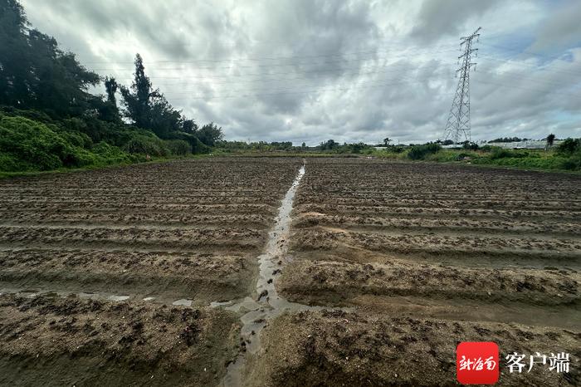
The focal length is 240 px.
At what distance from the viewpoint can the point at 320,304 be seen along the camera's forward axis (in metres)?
4.20

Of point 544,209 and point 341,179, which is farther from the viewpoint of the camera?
point 341,179

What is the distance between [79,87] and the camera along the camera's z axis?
128 feet

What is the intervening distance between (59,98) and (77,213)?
1464 inches

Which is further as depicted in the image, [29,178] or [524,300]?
[29,178]

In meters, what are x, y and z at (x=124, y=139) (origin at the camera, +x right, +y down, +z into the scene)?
(-25.23, -8.12, 36.50)

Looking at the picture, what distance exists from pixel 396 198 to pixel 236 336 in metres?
10.2

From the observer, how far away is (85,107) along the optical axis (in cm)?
3947

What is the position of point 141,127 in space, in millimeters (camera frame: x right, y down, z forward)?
(-34984, -15494, 56531)

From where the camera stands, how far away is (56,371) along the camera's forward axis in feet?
9.51

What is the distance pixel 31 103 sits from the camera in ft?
104

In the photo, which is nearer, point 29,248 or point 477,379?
point 477,379

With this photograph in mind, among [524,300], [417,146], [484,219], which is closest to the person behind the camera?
[524,300]

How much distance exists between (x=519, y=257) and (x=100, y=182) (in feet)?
66.4

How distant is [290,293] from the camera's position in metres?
4.50

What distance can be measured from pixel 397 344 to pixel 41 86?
48.2 metres

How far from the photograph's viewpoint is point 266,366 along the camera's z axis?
3004 mm

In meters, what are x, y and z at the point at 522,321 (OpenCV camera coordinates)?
(3.60, 1.99, 3.74)

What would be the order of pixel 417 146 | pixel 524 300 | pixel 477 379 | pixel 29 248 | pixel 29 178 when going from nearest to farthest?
pixel 477 379 < pixel 524 300 < pixel 29 248 < pixel 29 178 < pixel 417 146

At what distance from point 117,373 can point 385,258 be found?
203 inches

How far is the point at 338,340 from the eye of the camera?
10.7 ft

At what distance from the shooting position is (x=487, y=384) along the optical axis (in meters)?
2.70

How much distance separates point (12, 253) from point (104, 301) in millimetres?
3740
